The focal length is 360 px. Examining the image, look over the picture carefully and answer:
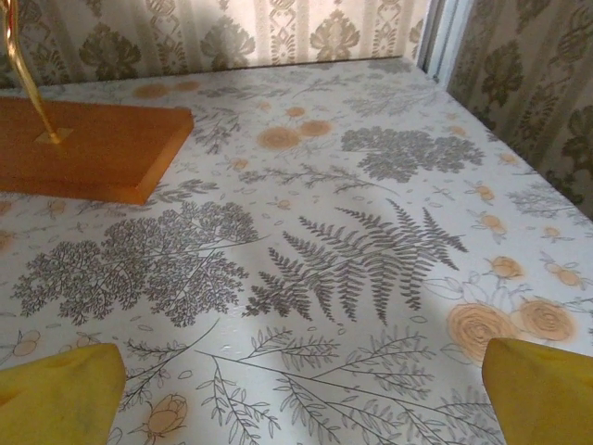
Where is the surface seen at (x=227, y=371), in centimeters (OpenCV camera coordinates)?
(-3.8, 7.8, 18.9)

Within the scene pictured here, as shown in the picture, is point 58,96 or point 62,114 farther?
point 58,96

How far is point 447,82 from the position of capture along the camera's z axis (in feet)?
1.694

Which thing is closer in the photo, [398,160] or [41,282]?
[41,282]

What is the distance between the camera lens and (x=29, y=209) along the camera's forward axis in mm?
275

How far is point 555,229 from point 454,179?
0.083 meters

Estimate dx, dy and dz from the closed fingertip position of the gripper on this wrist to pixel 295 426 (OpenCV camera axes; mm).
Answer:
(-3, 62, 77)

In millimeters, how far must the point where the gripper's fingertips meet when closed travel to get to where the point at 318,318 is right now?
121

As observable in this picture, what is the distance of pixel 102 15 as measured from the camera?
40.6 centimetres

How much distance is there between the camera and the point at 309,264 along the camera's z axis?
9.45 inches

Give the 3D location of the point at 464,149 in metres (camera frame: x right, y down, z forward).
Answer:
(0.156, -0.069, 0.340)

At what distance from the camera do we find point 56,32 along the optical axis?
407 mm

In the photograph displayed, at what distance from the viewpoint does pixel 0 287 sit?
0.224 m

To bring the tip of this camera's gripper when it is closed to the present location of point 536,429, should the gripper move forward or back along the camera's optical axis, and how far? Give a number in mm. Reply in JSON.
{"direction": "back", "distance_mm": 18}

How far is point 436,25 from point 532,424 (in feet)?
1.700

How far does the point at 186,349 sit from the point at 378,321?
0.110 metres

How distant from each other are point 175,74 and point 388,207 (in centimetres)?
34.6

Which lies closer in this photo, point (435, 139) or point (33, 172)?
point (33, 172)

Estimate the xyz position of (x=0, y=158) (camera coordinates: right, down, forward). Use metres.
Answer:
(-0.244, -0.052, 0.292)

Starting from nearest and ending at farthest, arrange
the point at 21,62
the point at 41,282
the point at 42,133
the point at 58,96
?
the point at 41,282
the point at 21,62
the point at 42,133
the point at 58,96

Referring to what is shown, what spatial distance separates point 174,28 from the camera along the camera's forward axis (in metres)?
0.431

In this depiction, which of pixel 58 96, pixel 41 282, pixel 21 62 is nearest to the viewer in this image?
pixel 41 282

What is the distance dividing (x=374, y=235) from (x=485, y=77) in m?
0.319

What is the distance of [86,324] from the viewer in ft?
0.679

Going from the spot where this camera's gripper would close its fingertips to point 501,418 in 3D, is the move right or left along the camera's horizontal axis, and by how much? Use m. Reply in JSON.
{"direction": "right", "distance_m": 0.048}

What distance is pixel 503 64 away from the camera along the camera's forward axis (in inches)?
16.29
